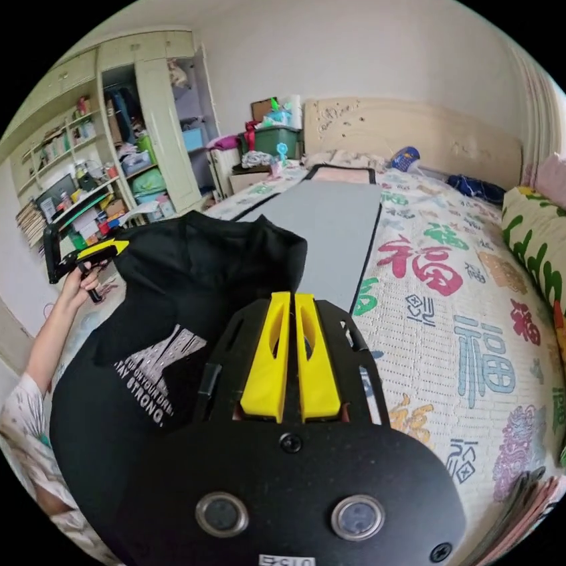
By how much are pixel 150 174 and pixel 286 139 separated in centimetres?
223.5

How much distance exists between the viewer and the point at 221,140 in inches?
90.91

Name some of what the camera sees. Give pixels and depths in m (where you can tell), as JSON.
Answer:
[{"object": "grey mat", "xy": [326, 234], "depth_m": 0.689}, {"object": "bed quilt", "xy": [468, 321]}, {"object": "black t-shirt", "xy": [195, 265]}]

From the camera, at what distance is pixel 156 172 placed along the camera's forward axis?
8.105 feet

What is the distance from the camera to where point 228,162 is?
2.53 meters

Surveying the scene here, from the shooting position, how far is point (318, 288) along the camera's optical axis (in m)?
0.48

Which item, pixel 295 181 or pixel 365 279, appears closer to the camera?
pixel 365 279

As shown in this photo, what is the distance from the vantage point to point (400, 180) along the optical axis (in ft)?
4.25

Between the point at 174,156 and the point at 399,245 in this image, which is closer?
the point at 399,245

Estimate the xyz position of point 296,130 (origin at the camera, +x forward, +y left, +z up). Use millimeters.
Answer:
(2121, -151, 2087)

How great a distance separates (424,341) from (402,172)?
2060 millimetres

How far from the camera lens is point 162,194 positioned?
2.76m

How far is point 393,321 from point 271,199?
1.02 meters

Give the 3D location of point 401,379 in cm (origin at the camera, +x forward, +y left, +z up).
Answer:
(28.0, -22.2, -17.9)

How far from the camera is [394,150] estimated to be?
5.577ft

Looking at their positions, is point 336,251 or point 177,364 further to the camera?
point 336,251

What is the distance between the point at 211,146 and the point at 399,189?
2725mm

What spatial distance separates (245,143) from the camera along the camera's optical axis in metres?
2.26
